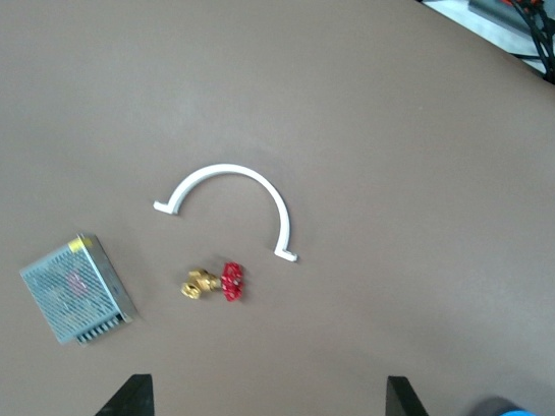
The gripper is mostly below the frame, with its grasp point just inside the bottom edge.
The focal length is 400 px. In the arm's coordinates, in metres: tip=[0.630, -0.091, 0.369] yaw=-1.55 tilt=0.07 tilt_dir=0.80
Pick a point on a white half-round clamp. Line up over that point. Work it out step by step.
White half-round clamp: pixel (215, 170)
Where the gripper would land: (302, 284)
Error right in the image: about -0.109 m
Error up in the image: about 0.154 m
Image right, in the arm's axes = (cos(yaw), sin(yaw)) = (cos(-1.55), sin(-1.55)) = (0.021, -1.000)
Image up, in the arm's axes = (-sin(yaw), cos(yaw)) = (1.000, 0.021)
Move = error right * image right + error up * image up = -0.109 * (0.021, -1.000) + 0.154 * (1.000, 0.021) = (0.152, 0.112) m
Target = tip + move = (0.630, -0.091) + (0.152, 0.112) = (0.782, 0.021) m
Length of the move = sqrt(0.152^2 + 0.112^2) = 0.189 m
Lined up already (within 0.02 m)? 0.189 >= 0.02, so no
